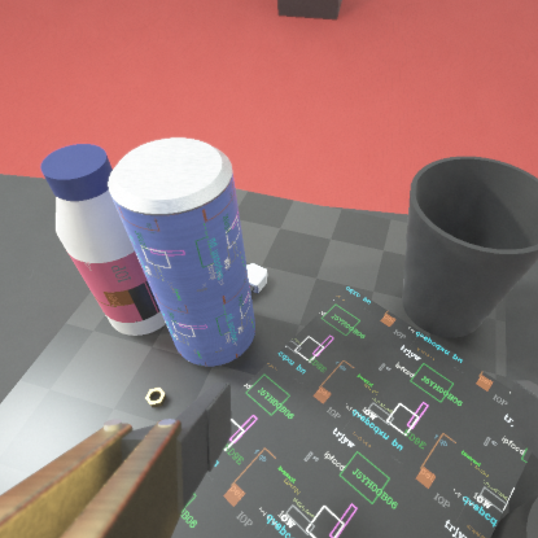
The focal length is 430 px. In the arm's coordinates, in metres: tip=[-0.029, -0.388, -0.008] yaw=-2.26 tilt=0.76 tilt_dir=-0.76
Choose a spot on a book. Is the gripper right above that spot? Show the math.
Book: at (345, 486)
Going straight down, the gripper lands at: (353, 466)
Gap right in the picture ≈ -0.005 m
Gap up in the picture ≈ -0.009 m
Picture right, in the arm's axes = (cos(yaw), sin(yaw)) = (cos(-2.26), sin(-2.26)) = (-0.636, -0.772)
Picture up, in the arm's axes = (-sin(yaw), cos(yaw)) = (0.772, -0.636)
Move = gap right · picture right + gap up · picture up = -0.005 · (-0.636, -0.772) + (-0.009) · (0.772, -0.636) = (-0.004, 0.010) m
New position = tip + move = (-0.029, -0.388) + (-0.004, 0.010) = (-0.033, -0.378) m
Distance to move = √((-0.004)² + 0.010²) = 0.011 m
Lined up (within 0.02 m)? 0.011 < 0.02, so yes
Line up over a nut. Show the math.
Nut: at (152, 394)
Going straight down, the gripper lands at: (353, 466)
Gap right in the picture ≈ -0.117 m
Gap up in the picture ≈ 0.043 m
Picture right, in the arm's axes = (cos(yaw), sin(yaw)) = (cos(-2.26), sin(-2.26)) = (-0.636, -0.772)
Picture up, in the arm's axes = (-sin(yaw), cos(yaw)) = (0.772, -0.636)
Move = gap right · picture right + gap up · picture up = -0.117 · (-0.636, -0.772) + 0.043 · (0.772, -0.636) = (0.108, 0.063) m
New position = tip + move = (-0.029, -0.388) + (0.108, 0.063) = (0.079, -0.325) m
Distance to move = √(0.108² + 0.063²) = 0.125 m
Lined up before the move (within 0.02 m)? 0.125 ≥ 0.02, so no
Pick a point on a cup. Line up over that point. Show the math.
Cup: at (480, 217)
Going straight down, the gripper lands at: (353, 466)
Gap right in the picture ≈ 0.088 m
Gap up in the picture ≈ 0.146 m
Picture right, in the arm's axes = (cos(yaw), sin(yaw)) = (cos(-2.26), sin(-2.26)) = (-0.636, -0.772)
Picture up, in the arm's axes = (-sin(yaw), cos(yaw)) = (0.772, -0.636)
Move = gap right · picture right + gap up · picture up = 0.088 · (-0.636, -0.772) + 0.146 · (0.772, -0.636) = (0.057, -0.161) m
New position = tip + move = (-0.029, -0.388) + (0.057, -0.161) = (0.028, -0.549) m
Distance to move = √(0.057² + (-0.161)²) = 0.171 m
Lined up before the move (within 0.02 m)? 0.171 ≥ 0.02, so no
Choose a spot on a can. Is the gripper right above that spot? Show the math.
Can: at (188, 244)
Going straight down, the gripper lands at: (353, 466)
Gap right in the picture ≈ -0.078 m
Gap up in the picture ≈ 0.063 m
Picture right, in the arm's axes = (cos(yaw), sin(yaw)) = (cos(-2.26), sin(-2.26)) = (-0.636, -0.772)
Picture up, in the arm's axes = (-sin(yaw), cos(yaw)) = (0.772, -0.636)
Move = gap right · picture right + gap up · picture up = -0.078 · (-0.636, -0.772) + 0.063 · (0.772, -0.636) = (0.098, 0.020) m
New position = tip + move = (-0.029, -0.388) + (0.098, 0.020) = (0.069, -0.368) m
Distance to move = √(0.098² + 0.020²) = 0.100 m
Lined up (within 0.02 m)? 0.100 ≥ 0.02, so no
